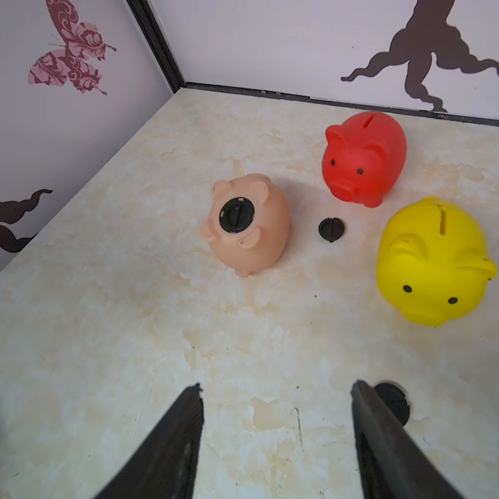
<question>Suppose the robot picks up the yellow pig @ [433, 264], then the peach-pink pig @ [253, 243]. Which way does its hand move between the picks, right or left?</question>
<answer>left</answer>
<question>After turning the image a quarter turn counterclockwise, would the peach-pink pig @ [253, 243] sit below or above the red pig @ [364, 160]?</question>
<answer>below</answer>
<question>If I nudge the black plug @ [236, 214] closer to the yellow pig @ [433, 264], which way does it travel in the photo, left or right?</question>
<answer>right</answer>
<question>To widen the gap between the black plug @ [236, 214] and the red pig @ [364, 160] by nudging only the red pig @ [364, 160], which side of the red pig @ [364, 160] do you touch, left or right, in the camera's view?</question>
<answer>left</answer>
